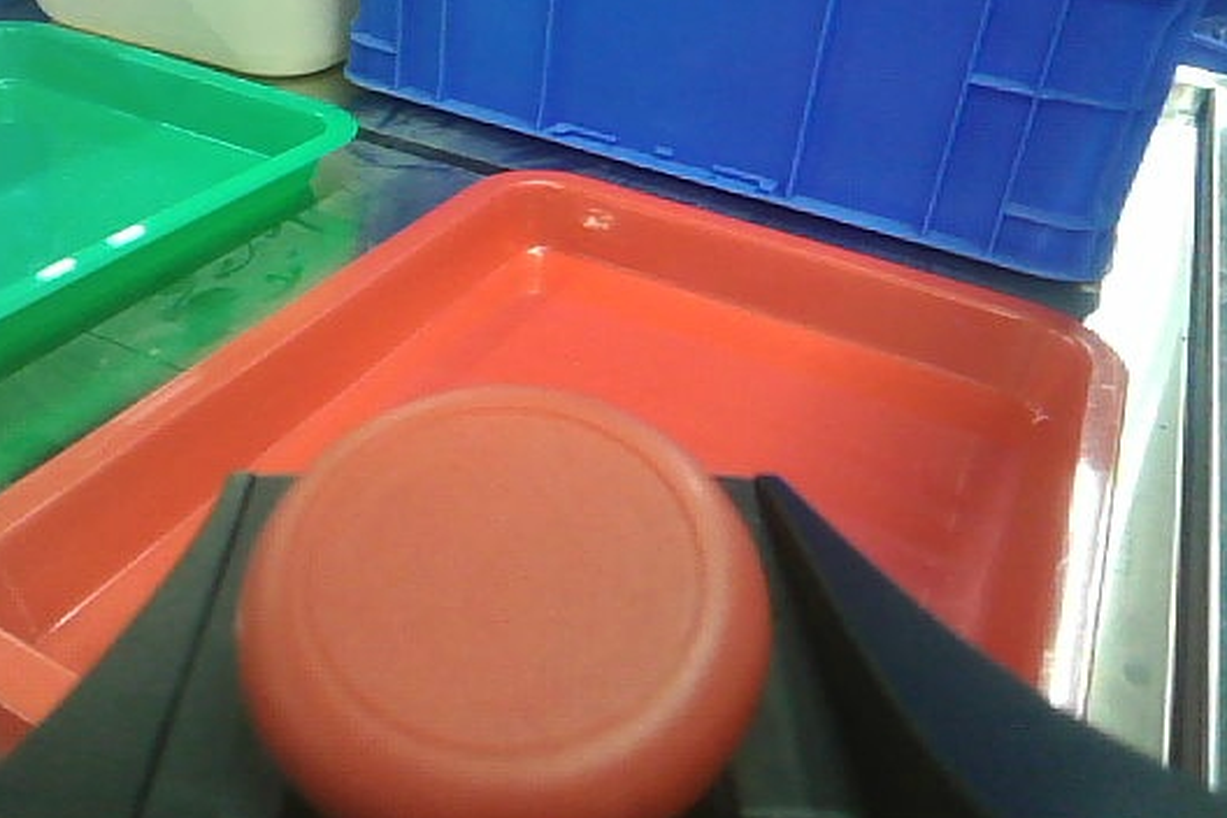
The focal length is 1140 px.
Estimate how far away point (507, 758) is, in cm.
7.2
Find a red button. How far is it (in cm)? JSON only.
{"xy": [505, 633], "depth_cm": 7.9}
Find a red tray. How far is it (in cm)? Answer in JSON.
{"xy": [944, 412], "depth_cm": 41.7}
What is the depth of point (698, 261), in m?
0.476
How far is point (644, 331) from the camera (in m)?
0.454
